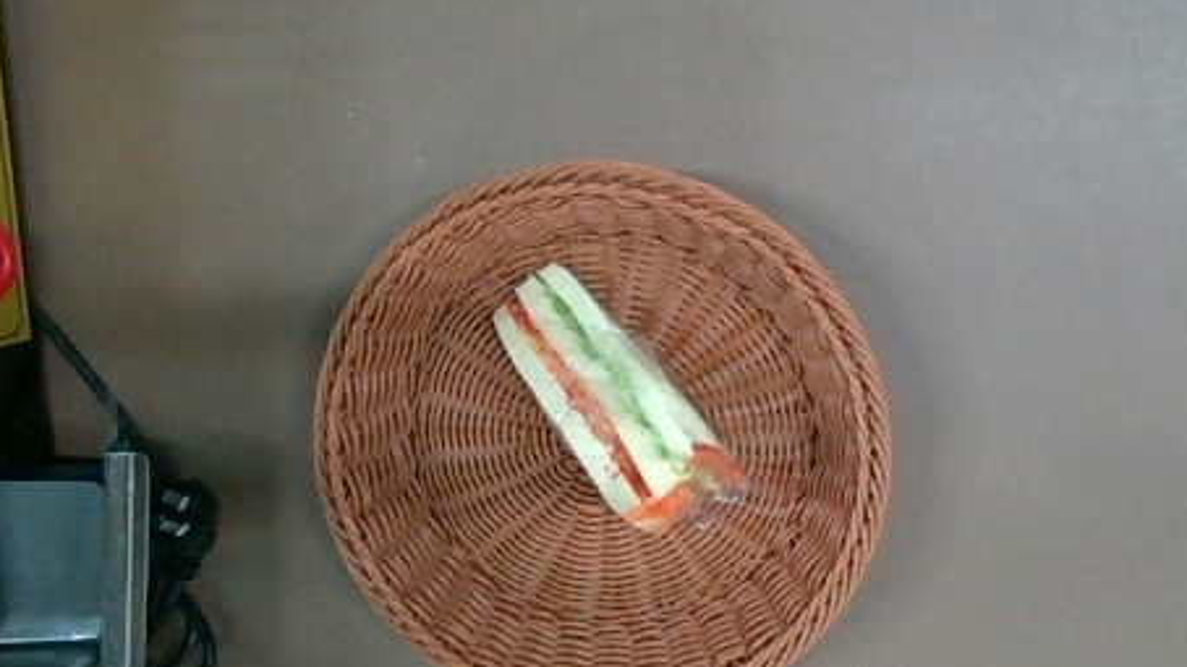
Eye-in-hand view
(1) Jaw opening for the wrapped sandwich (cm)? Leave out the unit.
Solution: 5.4
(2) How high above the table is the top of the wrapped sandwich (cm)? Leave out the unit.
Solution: 13.2
